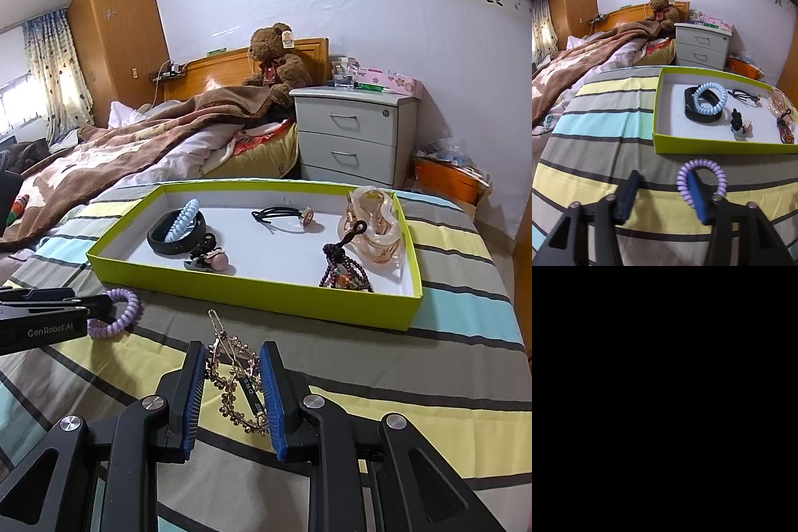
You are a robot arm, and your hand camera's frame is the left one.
The teddy bear at pixel (275, 57) is farther from the camera than the lime-green tray at pixel (253, 295) by 77.5 cm.
From where the picture was taken, the rumpled brown blanket at pixel (125, 160) is about 82.5 cm away.
Comparing the grey nightstand at pixel (354, 133) with the surface at (238, 486), the nearer to the camera is the surface at (238, 486).
From where the picture was taken, the surface at (96, 172) is about 69.1 cm away.
Of the surface at (370, 454) and the surface at (137, 395), the lower depth value goes to the surface at (370, 454).
Relative to the camera, the surface at (314, 80) sits at a depth of 107.5 cm.
